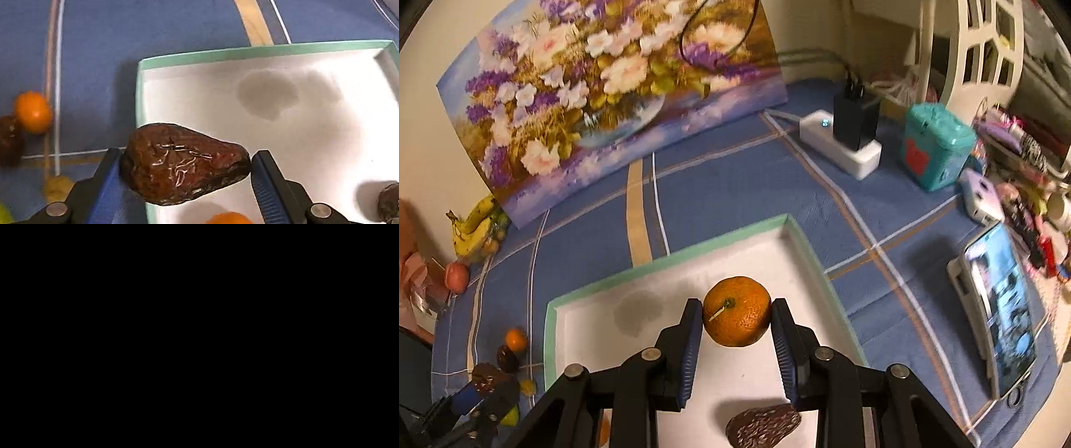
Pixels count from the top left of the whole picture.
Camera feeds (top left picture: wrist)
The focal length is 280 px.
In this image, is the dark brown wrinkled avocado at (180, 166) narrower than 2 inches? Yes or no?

yes

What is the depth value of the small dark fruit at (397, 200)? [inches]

6.6

